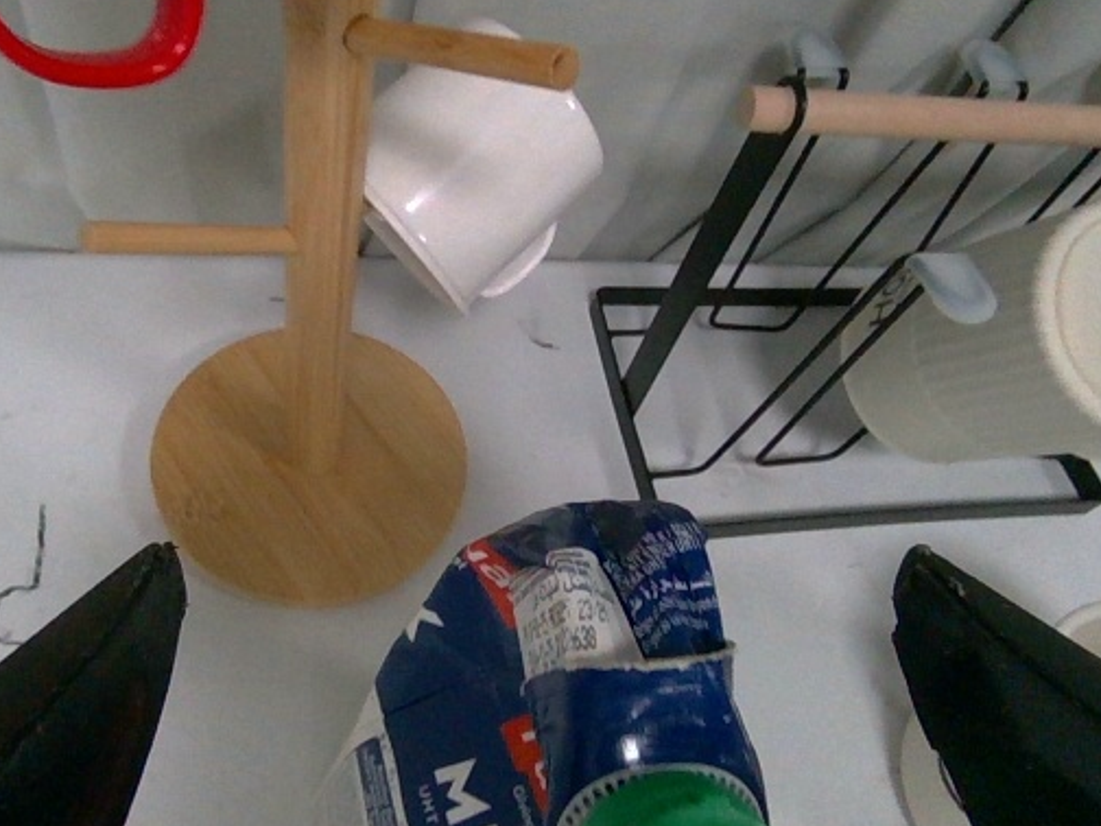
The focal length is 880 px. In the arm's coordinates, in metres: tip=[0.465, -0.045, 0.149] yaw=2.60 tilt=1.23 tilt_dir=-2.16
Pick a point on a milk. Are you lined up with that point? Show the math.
Milk: at (608, 687)
Spot straight below the gripper: (395, 810)
Offset right in the image: about 0.018 m
Offset up in the image: about -0.005 m, after correcting for the viewing angle (in raw pixels, the point is above the landing spot)
Image right, in the arm's axes = (cos(yaw), sin(yaw)) = (cos(2.60), sin(2.60)) = (-0.857, 0.516)
Image up, in the arm's axes = (-sin(yaw), cos(yaw)) = (-0.516, -0.857)
Move = offset right * image right + offset up * image up = 0.018 * (-0.857, 0.516) + (-0.005) * (-0.516, -0.857) = (-0.013, 0.014) m
Goal = tip + move = (0.465, -0.045) + (-0.013, 0.014) = (0.452, -0.031) m
Length of the move = sqrt((-0.013)^2 + 0.014^2) = 0.019 m
Lined up (within 0.02 m)? 0.019 < 0.02, so yes
